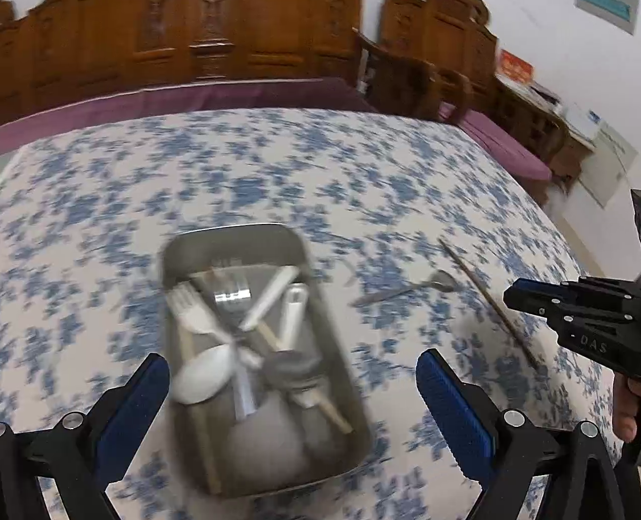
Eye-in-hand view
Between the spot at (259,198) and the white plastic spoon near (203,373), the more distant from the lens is the spot at (259,198).
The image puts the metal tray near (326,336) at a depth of 0.246 metres.
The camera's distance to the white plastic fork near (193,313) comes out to 0.246 metres.
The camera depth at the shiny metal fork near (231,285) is 0.283 metres.
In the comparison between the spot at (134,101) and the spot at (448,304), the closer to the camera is the spot at (448,304).
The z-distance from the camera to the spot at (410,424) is 0.227 metres.
